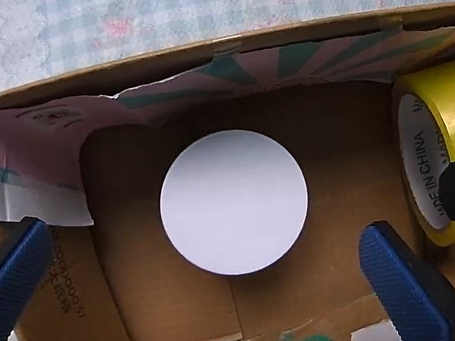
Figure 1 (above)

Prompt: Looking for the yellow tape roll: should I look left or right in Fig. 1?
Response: right

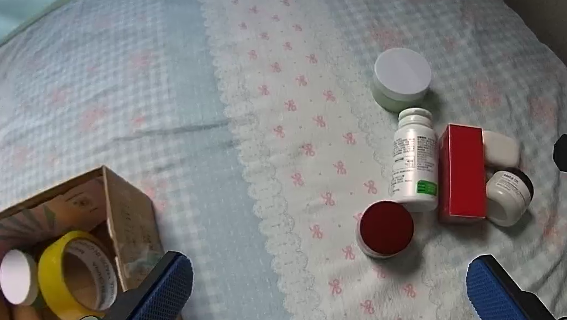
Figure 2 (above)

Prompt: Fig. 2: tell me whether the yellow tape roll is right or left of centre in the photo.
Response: left

